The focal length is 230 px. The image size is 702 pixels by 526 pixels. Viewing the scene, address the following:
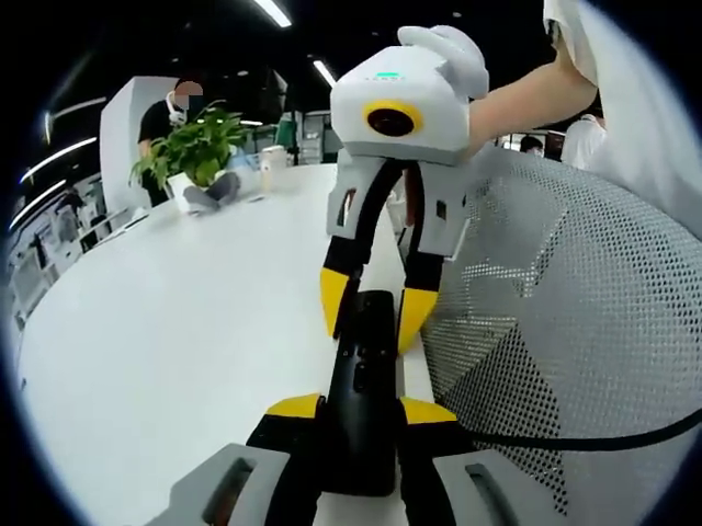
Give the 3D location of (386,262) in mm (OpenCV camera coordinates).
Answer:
(27, -26, 269)

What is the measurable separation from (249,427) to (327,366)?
0.226ft

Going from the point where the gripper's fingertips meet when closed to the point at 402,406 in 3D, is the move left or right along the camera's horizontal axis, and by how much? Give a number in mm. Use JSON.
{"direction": "right", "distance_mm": 21}

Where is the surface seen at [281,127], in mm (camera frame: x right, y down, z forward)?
(-613, -1171, 1358)

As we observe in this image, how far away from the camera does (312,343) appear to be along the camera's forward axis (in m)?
0.169

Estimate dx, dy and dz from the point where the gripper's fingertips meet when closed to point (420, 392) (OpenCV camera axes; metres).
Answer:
(0.038, 0.017, 0.007)

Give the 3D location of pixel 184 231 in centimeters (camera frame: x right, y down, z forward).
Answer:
(-39.2, -11.6, 38.8)

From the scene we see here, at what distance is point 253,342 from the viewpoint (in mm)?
166

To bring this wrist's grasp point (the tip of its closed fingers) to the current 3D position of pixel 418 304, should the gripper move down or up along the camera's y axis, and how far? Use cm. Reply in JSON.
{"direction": "up", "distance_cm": 3.8}

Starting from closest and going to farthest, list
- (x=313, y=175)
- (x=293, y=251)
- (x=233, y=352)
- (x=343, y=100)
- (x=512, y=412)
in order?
(x=343, y=100)
(x=512, y=412)
(x=233, y=352)
(x=293, y=251)
(x=313, y=175)

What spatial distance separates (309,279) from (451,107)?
8.01 inches

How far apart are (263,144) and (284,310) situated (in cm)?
664.2

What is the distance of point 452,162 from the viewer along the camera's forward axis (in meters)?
0.113

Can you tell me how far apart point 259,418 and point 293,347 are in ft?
0.201

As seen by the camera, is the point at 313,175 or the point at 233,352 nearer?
the point at 233,352

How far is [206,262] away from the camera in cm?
27.2

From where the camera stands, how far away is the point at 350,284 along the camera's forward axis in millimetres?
154

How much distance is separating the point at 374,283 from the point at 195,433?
206 millimetres

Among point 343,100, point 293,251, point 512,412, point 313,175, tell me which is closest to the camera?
point 343,100

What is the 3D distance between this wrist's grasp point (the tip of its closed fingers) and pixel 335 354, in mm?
41

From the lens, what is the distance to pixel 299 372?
0.147 meters

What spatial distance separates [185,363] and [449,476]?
19.1 centimetres

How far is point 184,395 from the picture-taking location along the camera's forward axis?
0.379ft

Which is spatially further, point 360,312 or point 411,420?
point 360,312

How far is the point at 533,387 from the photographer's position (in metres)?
0.103

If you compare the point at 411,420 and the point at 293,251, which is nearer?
the point at 411,420

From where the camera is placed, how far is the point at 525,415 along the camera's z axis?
9.8 centimetres
